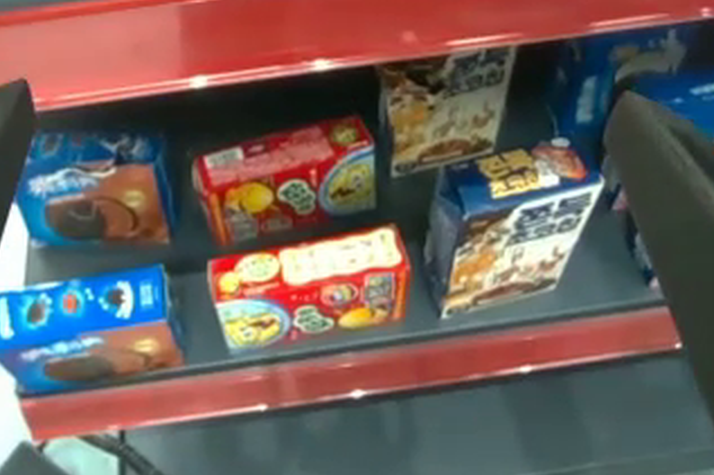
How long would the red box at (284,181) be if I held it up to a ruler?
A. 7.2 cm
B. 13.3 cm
B
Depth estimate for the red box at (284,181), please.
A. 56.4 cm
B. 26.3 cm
A
